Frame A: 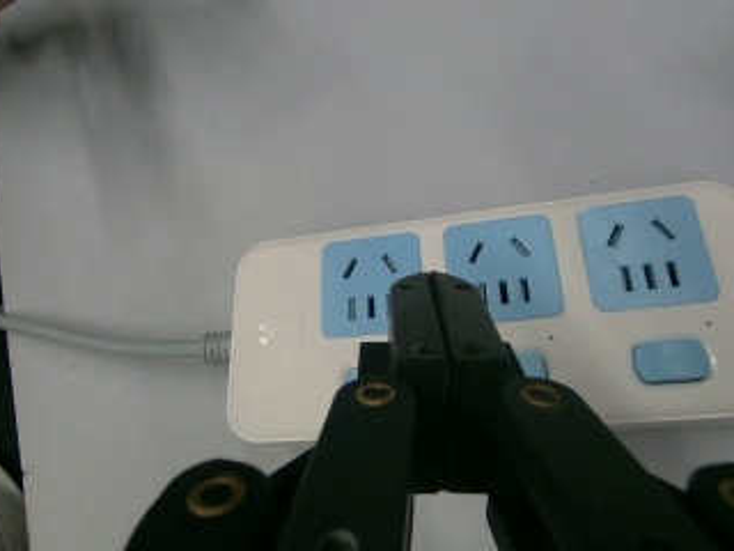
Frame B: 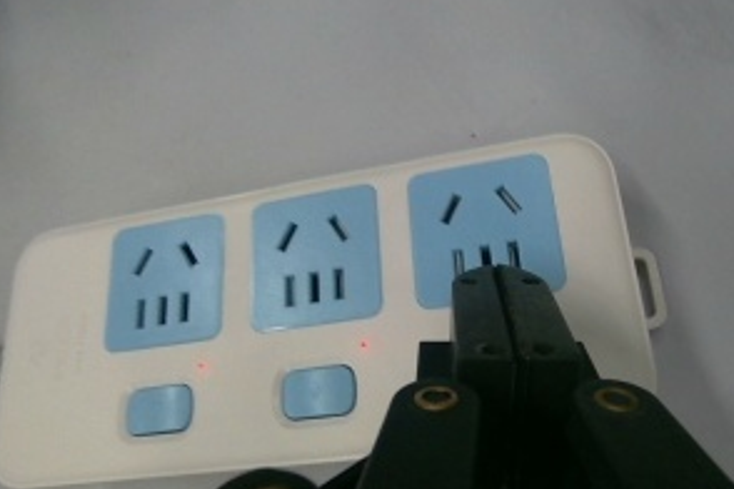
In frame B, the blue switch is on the left.
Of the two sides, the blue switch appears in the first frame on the right.
